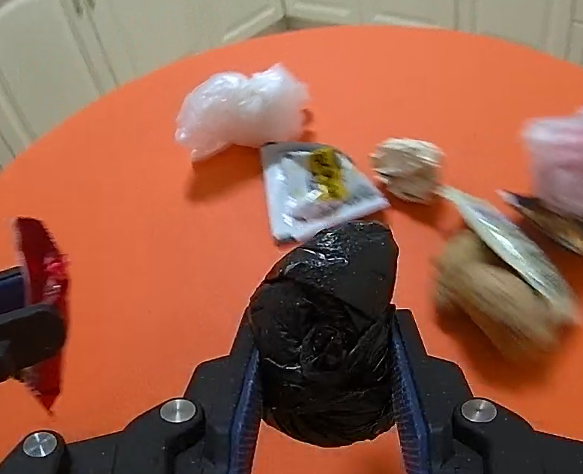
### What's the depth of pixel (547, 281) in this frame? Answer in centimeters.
15.8 cm

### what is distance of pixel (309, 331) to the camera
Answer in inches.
4.1 in

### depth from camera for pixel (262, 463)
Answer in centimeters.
15.7 cm

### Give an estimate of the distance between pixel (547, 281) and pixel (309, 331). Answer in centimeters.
10.9 cm

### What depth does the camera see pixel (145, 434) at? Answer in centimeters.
7.5 cm

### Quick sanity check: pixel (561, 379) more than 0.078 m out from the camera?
Yes

